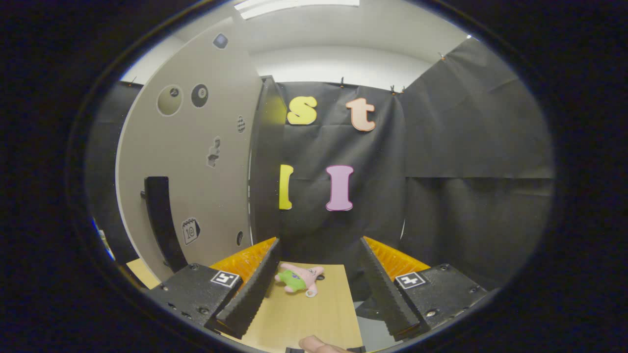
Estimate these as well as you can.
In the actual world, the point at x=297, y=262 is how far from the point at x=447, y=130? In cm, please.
Around 127.4 cm

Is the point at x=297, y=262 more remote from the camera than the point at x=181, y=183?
Yes

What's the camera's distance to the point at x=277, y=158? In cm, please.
Around 67.7 cm

